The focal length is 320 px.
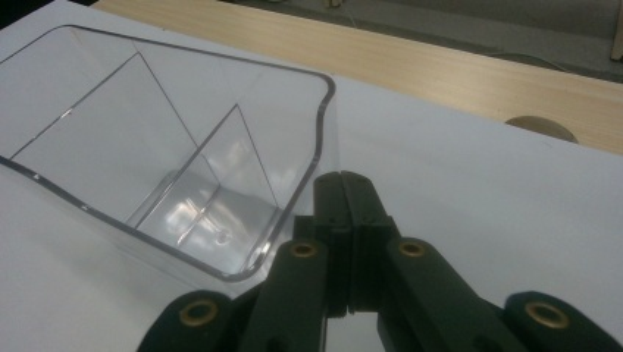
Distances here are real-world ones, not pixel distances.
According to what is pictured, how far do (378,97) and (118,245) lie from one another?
0.197 meters

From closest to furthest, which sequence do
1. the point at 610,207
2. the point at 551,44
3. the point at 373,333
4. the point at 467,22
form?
the point at 373,333
the point at 610,207
the point at 551,44
the point at 467,22

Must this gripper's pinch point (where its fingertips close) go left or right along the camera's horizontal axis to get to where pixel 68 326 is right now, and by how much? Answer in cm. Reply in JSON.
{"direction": "left", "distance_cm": 13.4}

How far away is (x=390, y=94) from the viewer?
234 millimetres

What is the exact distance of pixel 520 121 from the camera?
23.4cm

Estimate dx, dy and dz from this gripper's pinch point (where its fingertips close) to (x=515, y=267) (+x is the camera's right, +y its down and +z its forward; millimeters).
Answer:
(91, 36, 43)

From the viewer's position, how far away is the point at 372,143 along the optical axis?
211 millimetres

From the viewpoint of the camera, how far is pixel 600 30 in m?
1.284

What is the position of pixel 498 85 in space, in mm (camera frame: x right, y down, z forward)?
(154, -75, 259)

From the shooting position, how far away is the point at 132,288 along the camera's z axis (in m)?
0.172

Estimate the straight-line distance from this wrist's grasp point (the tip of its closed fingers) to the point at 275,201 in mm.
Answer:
82

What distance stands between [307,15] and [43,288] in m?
1.657

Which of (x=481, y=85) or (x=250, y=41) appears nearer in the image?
(x=481, y=85)

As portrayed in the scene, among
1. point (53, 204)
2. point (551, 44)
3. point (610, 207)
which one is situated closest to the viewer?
point (610, 207)

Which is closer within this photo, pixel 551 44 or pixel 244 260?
pixel 244 260

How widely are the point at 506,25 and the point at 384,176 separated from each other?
1.568 meters

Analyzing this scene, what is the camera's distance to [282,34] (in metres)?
0.337

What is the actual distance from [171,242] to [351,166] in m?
0.117

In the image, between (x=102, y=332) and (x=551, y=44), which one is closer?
(x=102, y=332)

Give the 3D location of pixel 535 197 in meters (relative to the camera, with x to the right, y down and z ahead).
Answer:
(0.125, 0.011, 0.175)

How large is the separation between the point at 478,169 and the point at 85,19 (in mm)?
432

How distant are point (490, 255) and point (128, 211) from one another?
21.0 centimetres

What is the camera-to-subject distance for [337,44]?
0.316 meters

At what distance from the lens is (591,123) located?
0.227 m

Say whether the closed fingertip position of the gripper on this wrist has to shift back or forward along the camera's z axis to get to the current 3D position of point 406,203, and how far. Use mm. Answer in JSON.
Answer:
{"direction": "forward", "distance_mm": 70}

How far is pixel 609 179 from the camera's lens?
17.6 centimetres

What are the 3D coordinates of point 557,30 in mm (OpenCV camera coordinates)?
(1027, -612, 1314)
